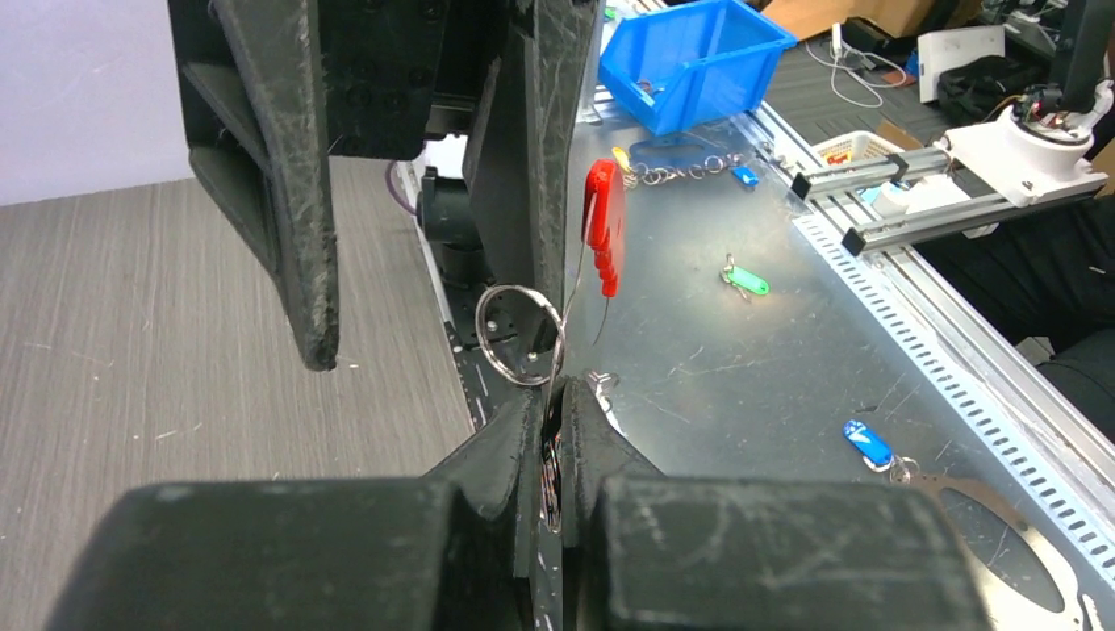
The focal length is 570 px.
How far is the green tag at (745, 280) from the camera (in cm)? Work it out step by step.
Real size ≈ 5.2 cm
Endpoints: (727, 271), (768, 292)
Size in pixels = √((768 − 727)² + (292 − 271)²) = 46 px
Depth = focal length × real size / size in pixels = 570 × 5.2 / 46 = 64.4 cm
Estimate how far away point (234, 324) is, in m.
0.590
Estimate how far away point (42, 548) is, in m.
0.444
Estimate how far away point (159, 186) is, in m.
0.716
